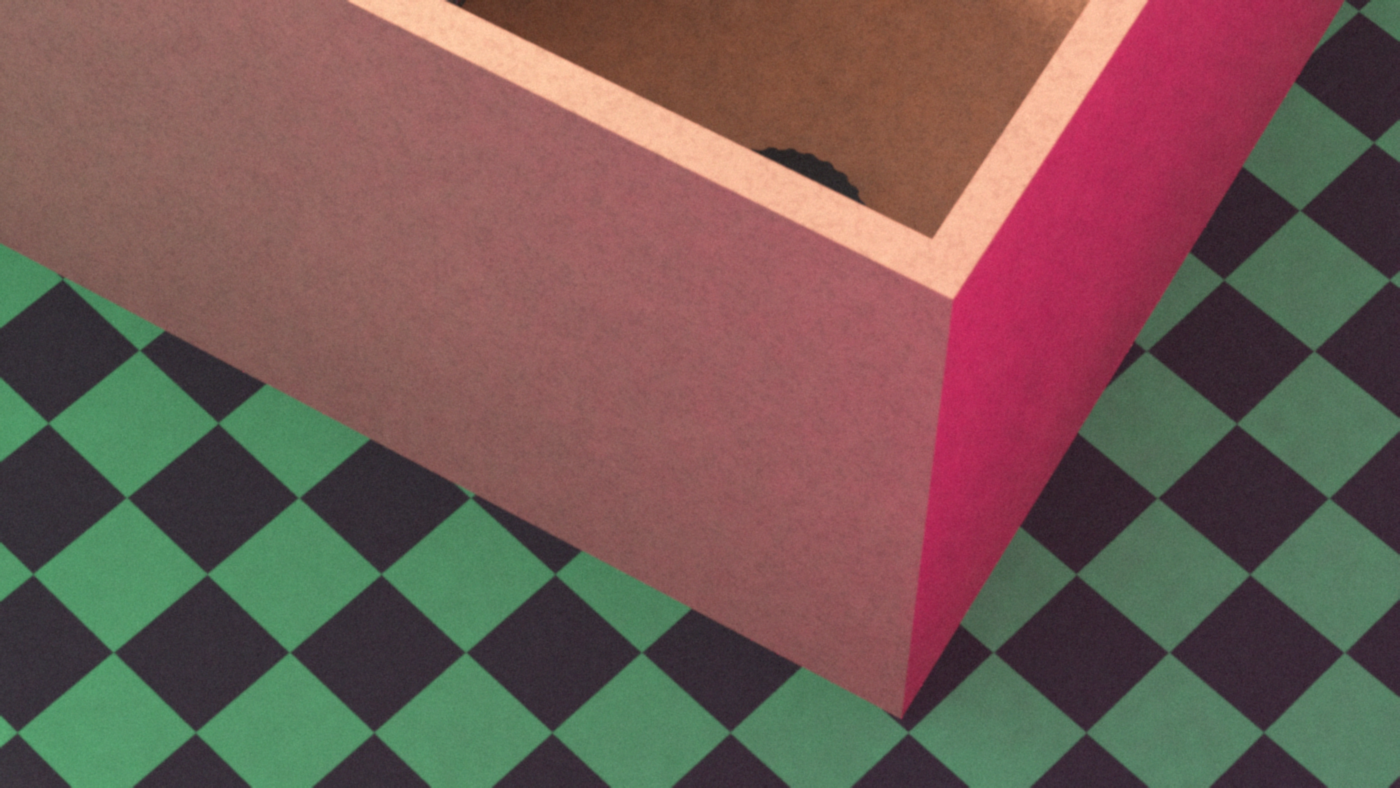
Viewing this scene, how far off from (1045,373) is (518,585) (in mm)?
129

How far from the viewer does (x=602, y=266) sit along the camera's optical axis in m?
0.696

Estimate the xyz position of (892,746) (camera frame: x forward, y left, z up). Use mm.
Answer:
(781, -41, -75)

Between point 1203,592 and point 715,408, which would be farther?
point 1203,592

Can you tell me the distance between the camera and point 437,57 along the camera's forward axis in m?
0.667

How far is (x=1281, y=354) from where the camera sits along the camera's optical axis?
83.0 cm

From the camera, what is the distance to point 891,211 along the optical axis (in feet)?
2.774

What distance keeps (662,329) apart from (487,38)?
7.2 centimetres

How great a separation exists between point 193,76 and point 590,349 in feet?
0.312

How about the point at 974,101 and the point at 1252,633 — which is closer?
the point at 1252,633

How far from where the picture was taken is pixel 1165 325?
0.834 meters

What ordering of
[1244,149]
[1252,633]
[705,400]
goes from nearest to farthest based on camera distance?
[705,400]
[1252,633]
[1244,149]

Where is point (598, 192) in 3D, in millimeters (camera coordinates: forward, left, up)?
(675, 19, 37)

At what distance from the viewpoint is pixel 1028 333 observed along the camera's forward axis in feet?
2.342

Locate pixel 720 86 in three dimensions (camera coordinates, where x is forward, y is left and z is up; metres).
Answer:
(0.863, -0.005, 0.072)

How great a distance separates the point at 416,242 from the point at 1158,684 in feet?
0.621

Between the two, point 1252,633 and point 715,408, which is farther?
point 1252,633

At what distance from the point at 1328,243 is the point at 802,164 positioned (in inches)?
4.88

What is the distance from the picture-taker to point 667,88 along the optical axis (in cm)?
86.2

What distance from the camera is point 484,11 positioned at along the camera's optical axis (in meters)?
0.873

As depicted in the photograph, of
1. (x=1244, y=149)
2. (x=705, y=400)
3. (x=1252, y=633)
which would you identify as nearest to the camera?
(x=705, y=400)

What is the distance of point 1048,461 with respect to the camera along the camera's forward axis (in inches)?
31.59

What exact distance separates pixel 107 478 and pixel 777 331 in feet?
0.653
